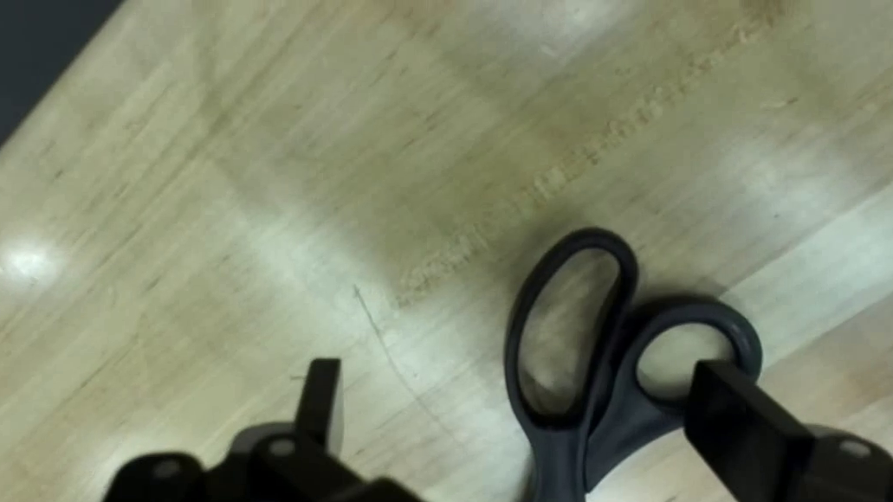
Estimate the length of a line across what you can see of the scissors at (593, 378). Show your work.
Physical size ≈ 6.3 cm
Edge pixels: (519, 291), (648, 443)
Size in the image = √((648 - 519)² + (443 - 291)²) = 199 px
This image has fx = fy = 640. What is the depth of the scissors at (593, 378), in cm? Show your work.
Distance = focal length × physical size / size in the image = 640 × 6.3 / 199 = 20.3 cm
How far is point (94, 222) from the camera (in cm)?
21.1
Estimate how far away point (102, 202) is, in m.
0.209
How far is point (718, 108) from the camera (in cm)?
17.2
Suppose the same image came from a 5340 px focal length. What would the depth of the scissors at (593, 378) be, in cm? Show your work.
Distance = focal length × physical size / size in the image = 5340 × 6.3 / 199 = 169.1 cm
